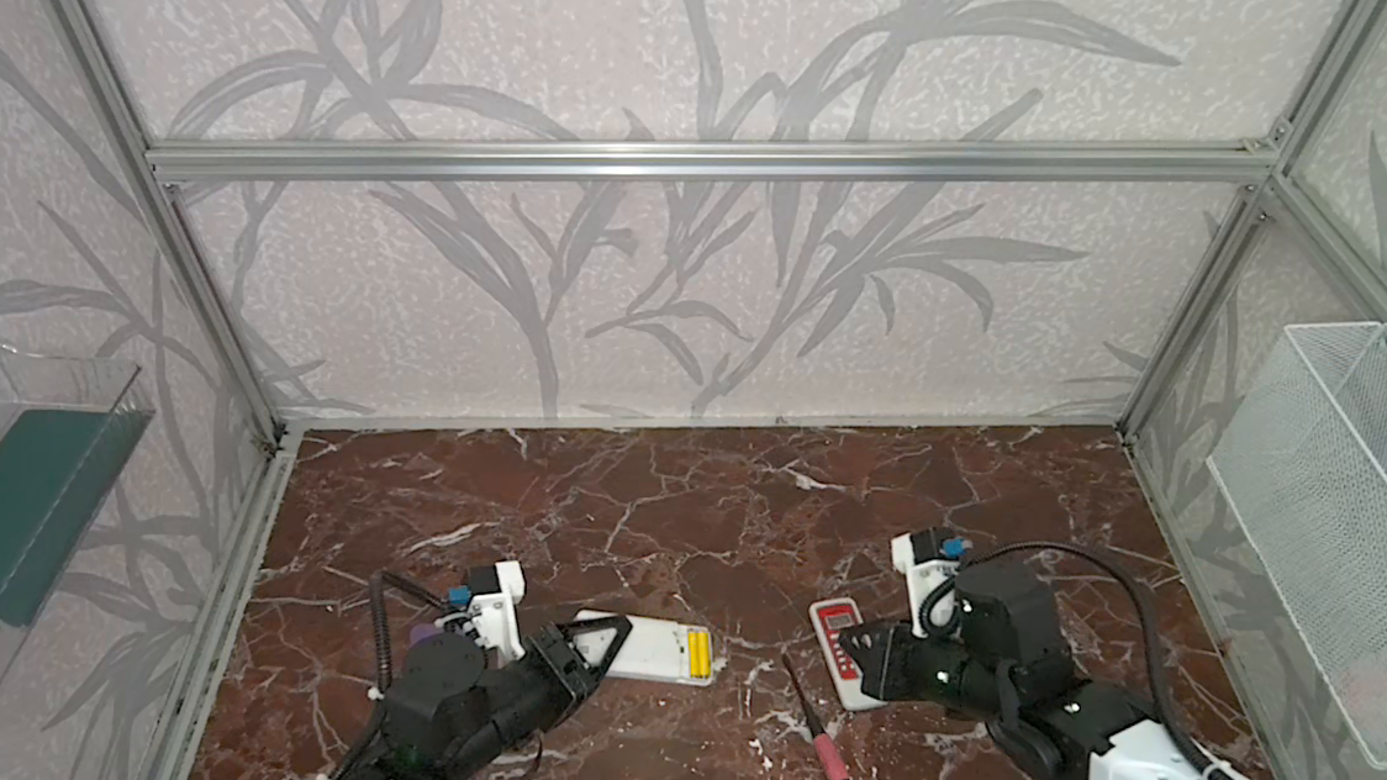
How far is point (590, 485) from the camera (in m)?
1.190
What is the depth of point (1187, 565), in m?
1.161
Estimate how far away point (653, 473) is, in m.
1.200
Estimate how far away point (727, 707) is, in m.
0.982
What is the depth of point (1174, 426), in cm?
121.8
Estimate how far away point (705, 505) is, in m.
1.165
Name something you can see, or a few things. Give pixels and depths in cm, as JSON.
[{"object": "pink handled screwdriver", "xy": [827, 747], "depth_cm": 93.5}]
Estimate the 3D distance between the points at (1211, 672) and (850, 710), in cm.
41.3
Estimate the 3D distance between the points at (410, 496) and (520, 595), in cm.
45.4
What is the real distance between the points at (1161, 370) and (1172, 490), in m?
0.164
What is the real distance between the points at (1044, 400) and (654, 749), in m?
0.754
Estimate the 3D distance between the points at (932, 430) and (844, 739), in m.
0.495
